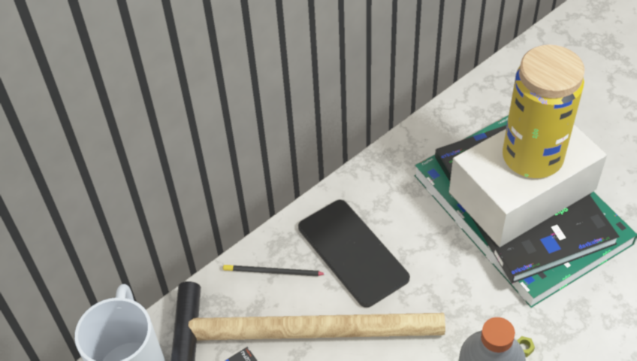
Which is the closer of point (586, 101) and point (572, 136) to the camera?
point (572, 136)

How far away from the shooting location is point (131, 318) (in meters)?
1.048

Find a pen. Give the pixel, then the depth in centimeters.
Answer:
(273, 270), 114.2 centimeters

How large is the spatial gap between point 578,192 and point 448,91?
0.259 meters

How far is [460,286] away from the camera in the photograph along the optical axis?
1.126m

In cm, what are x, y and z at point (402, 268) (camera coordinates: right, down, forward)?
(9.8, 10.3, 113.4)

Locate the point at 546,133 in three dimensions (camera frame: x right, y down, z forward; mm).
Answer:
(239, -49, 1017)

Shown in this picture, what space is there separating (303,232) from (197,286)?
0.147m

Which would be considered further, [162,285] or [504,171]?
[162,285]

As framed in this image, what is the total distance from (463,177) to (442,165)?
9.3cm

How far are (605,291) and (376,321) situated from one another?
10.62 inches

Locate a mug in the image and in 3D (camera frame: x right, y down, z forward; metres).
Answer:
(117, 331), at (-0.222, 0.166, 1.068)

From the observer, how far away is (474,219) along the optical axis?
3.723ft

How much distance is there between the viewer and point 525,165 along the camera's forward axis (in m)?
1.065

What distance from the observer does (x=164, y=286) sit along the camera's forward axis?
1.415 meters

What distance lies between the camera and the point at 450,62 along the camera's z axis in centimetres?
161.2

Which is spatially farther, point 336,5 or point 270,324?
point 336,5

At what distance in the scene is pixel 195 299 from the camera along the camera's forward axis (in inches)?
43.46

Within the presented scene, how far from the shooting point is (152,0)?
3.451 feet
